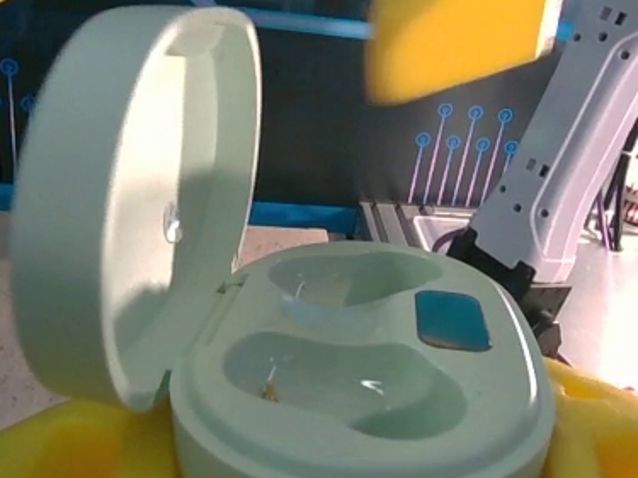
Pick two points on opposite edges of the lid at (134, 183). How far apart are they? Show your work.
Physical span ≈ 3.9 cm
Opposite edges: (91, 398), (170, 7)
Span in pixels = sqrt((170 - 91)^2 + (398 - 7)^2) = 399 px
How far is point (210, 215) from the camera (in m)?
0.101
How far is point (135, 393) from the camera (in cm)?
6.4
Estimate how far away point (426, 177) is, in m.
0.786
